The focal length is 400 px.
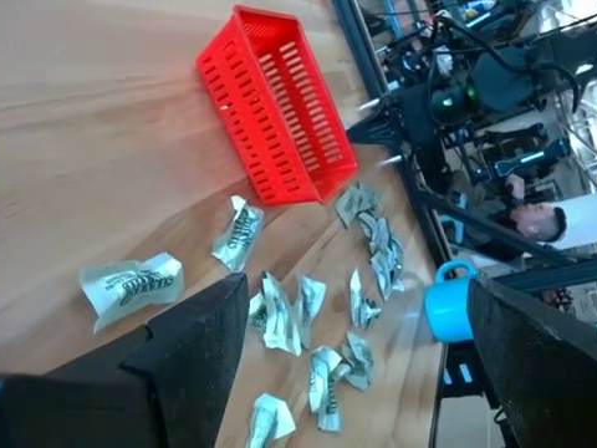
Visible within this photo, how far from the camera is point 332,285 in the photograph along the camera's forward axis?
0.41m

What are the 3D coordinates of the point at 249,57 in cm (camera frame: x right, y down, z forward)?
(-3.4, -11.8, 29.0)

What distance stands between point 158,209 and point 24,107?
3.26 inches

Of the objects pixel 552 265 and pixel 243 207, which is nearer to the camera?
pixel 243 207

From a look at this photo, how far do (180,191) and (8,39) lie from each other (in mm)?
114

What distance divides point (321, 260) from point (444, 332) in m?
0.35

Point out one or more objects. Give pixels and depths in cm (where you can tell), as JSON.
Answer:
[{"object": "red slotted basket", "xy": [281, 112]}, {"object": "teal cup", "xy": [449, 305], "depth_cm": 62.5}, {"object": "person", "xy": [544, 223]}]

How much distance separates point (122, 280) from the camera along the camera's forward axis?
210 mm

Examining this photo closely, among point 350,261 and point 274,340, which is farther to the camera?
point 350,261

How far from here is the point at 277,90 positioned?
0.40m

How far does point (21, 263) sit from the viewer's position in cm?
18.2

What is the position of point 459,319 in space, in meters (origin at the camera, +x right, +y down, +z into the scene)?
(0.253, 0.149, 0.613)

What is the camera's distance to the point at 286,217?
37.1 centimetres

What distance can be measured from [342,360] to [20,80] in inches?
12.35

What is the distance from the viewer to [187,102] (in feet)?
0.99

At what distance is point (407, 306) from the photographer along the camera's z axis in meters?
0.58

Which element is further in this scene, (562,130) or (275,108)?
(562,130)

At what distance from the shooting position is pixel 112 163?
234 mm
